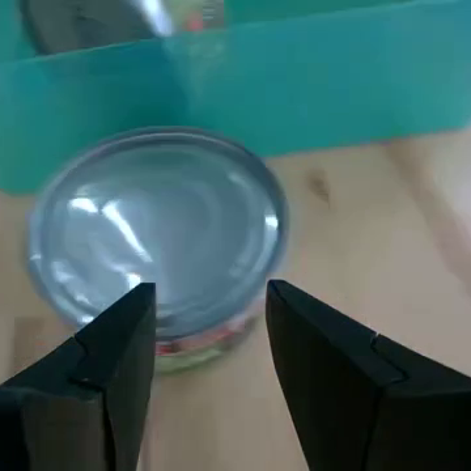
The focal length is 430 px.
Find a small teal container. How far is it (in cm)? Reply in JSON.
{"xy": [334, 72], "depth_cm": 15.2}
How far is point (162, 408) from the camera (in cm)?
13.9
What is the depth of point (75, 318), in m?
0.110
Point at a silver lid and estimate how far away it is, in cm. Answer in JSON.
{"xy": [160, 211], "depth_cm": 12.1}
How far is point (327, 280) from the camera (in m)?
0.162
